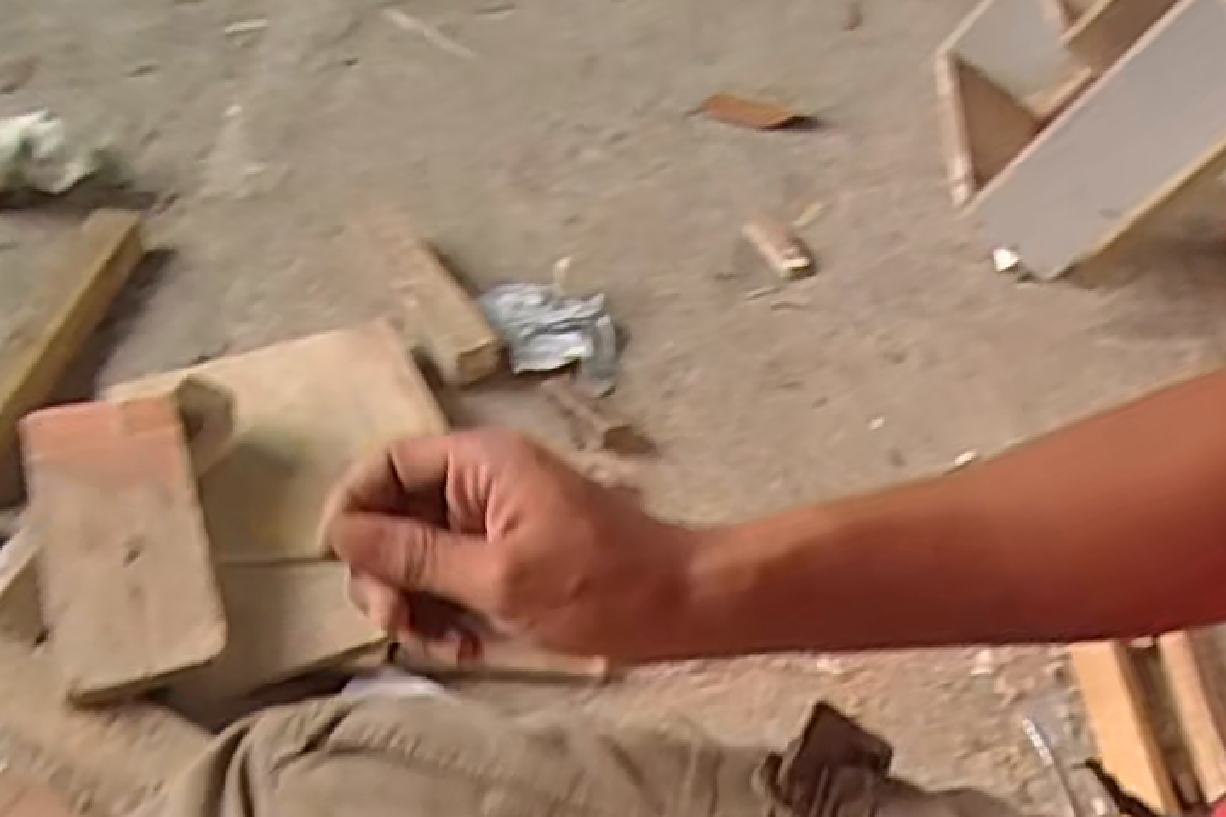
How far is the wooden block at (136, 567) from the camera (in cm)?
81.6
